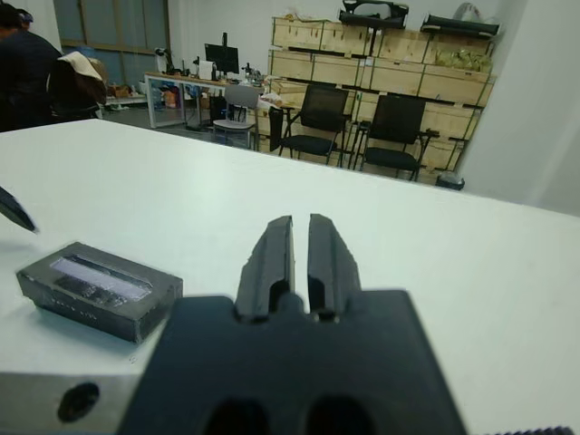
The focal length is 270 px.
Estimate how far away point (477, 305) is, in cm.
29.0
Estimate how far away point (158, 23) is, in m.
4.299
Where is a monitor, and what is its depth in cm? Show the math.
Position in the image: (224, 56)
Opposite edges: (205, 57), (237, 60)
Size in the image = sqrt((237 - 205)^2 + (60 - 57)^2) = 32 px
True size ≈ 44.2 cm
Depth = focal length * true size / size in the image = 270 * 44.2 / 32 = 372.9 cm
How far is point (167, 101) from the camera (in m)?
4.318
